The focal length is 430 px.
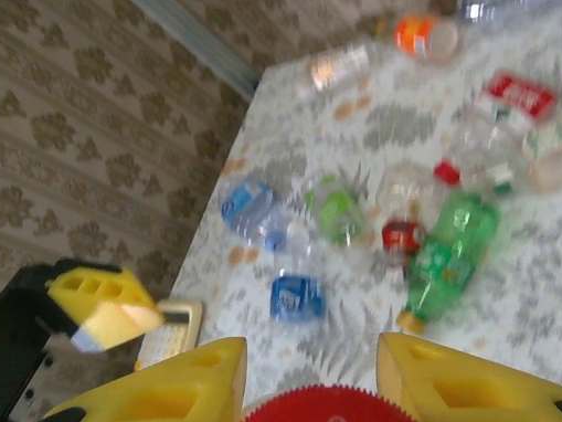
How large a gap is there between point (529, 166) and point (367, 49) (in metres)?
0.360

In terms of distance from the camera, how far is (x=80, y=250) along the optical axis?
2.543ft

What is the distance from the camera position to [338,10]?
0.728 metres

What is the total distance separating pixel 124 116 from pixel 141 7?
0.723ft

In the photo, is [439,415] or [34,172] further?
[34,172]

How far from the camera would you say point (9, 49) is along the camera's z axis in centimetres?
69.1

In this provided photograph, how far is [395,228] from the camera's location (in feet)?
1.601

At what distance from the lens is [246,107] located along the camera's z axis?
103.0 centimetres

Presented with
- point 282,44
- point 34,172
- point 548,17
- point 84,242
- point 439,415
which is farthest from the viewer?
point 282,44

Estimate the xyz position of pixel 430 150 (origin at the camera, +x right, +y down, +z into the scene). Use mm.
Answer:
(202, -81, 568)

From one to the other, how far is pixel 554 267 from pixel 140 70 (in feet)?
2.527

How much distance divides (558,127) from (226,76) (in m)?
0.731

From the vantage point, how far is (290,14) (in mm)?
780

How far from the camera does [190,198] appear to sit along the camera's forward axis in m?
0.927

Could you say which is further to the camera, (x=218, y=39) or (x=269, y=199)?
(x=218, y=39)

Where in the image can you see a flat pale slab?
(170, 328)

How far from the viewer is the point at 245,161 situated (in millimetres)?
853

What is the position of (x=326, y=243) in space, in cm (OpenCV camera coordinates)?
(6.6, 4.6, 62.0)
